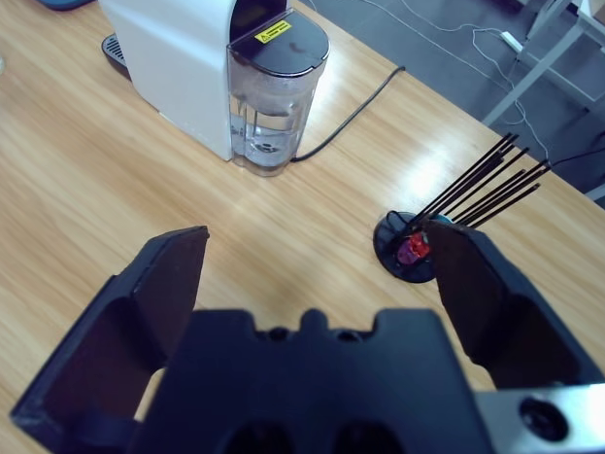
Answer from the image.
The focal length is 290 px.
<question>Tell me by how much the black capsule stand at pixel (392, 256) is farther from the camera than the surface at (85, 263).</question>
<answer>7.1cm farther.</answer>
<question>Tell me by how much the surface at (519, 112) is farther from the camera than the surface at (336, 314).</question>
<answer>163.0cm farther.</answer>
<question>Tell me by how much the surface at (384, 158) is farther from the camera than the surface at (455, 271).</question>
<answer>38.5cm farther.</answer>
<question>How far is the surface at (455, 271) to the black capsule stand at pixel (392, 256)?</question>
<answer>I get 30.4cm.</answer>
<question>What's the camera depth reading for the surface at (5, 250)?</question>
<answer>It's roughly 31.4cm from the lens.</answer>
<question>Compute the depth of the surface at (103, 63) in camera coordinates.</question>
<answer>Around 45.5cm.</answer>
